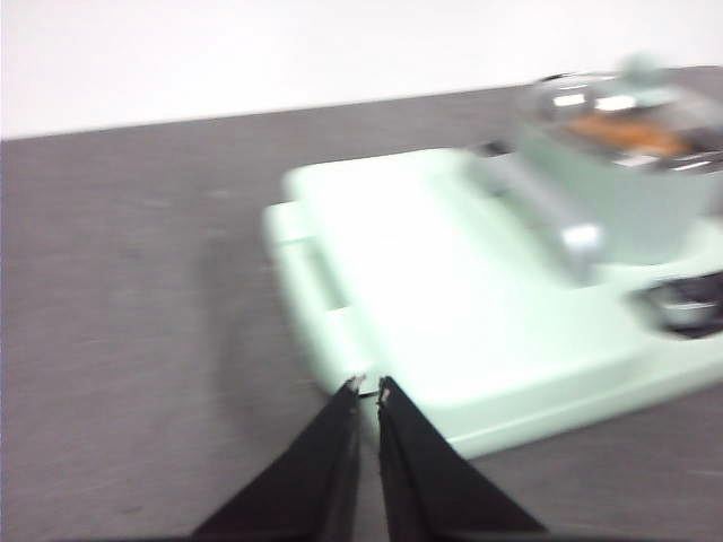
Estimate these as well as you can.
> Please determine whether the spot at pixel x=199, y=70 is closer to the camera than the orange-brown potato at x=632, y=136. Write 1 for yes and 0 for no.
0
> What's the range from the camera to the small steamer at x=620, y=191? A rough figure will do.
It's roughly 36 cm from the lens.
> For the spot at pixel x=531, y=522 and the spot at pixel x=293, y=93, which is farther from the camera?
The spot at pixel x=293, y=93 is the more distant one.
> Please determine whether the spot at pixel x=22, y=351 is closer to the camera than the spot at pixel x=507, y=316. Write 1 for yes and 0 for no.
0
> Distance of the spot at pixel x=618, y=522 from camera < 40 cm? Write 1 for yes and 0 for no.
1
> Is the separation between the spot at pixel x=432, y=429 and the camera under 6 cm? Write 1 for yes and 0 for no.
0
